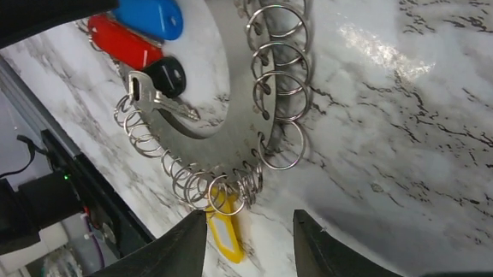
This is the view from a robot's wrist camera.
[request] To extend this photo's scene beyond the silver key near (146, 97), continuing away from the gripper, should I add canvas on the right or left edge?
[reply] left
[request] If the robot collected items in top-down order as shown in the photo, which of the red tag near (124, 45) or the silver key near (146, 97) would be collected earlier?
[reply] the red tag
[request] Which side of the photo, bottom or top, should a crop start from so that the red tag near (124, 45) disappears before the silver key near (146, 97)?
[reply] top
